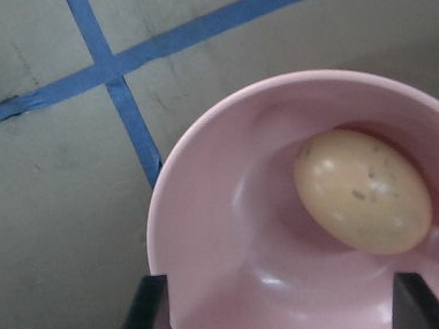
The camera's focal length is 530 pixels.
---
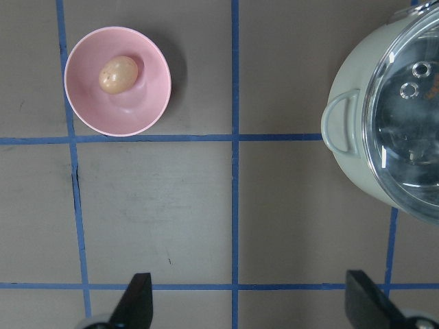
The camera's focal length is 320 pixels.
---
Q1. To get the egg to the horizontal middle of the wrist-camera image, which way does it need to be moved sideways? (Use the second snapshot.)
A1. right

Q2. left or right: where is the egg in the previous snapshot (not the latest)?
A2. right

